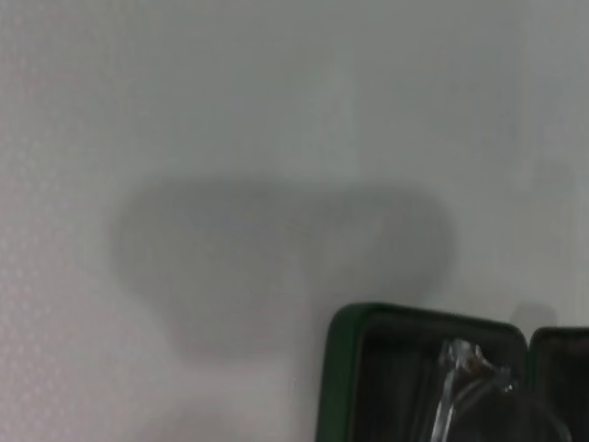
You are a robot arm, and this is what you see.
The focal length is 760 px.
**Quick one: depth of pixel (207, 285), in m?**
Its depth is about 0.221 meters.

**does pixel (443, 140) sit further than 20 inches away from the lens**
no

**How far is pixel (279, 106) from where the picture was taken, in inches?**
Somewhere near 9.4 inches.

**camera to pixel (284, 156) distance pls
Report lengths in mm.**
Maybe 238 millimeters.

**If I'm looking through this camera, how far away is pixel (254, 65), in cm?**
The depth is 23.5 centimeters.

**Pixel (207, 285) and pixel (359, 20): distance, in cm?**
~10.7 centimeters

